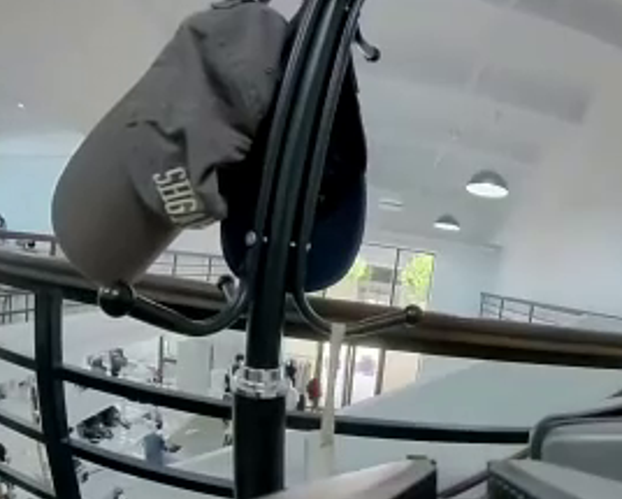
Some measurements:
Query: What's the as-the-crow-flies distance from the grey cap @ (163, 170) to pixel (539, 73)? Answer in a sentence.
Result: The distance separating the grey cap @ (163, 170) and pixel (539, 73) is roughly 4.24 metres.
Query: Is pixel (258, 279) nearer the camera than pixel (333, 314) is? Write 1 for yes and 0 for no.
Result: 1
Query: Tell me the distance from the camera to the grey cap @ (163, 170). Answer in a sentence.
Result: Seen from the camera, the grey cap @ (163, 170) lies at a depth of 0.28 metres.
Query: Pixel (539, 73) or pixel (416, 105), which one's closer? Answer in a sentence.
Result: Comparing pixel (416, 105) with pixel (539, 73), the nearer to the camera is pixel (539, 73).
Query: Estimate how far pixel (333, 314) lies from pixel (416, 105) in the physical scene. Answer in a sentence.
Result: The actual distance between pixel (416, 105) and pixel (333, 314) is close to 4.58 metres.
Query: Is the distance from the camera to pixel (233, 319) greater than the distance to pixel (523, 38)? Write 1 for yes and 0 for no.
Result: 0
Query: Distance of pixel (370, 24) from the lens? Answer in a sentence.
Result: The camera depth at pixel (370, 24) is 3.53 metres.
